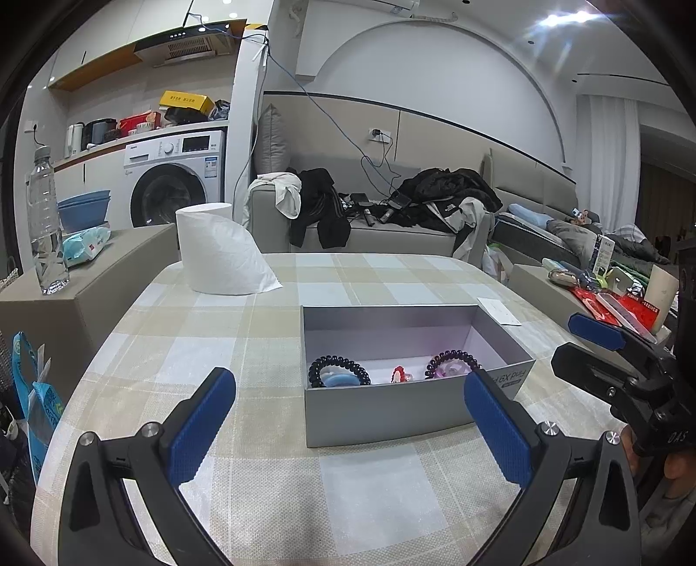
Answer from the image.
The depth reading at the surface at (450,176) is 5 feet.
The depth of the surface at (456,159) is 6 feet.
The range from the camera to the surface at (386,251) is 4 feet.
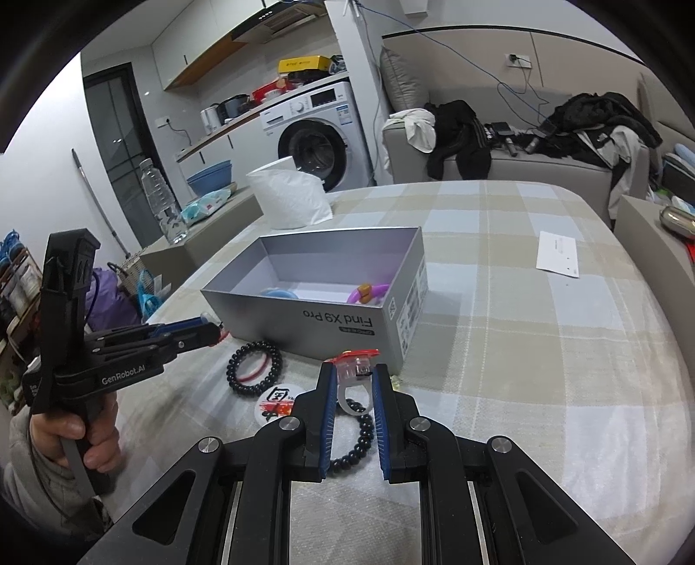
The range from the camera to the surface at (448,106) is 3 feet.
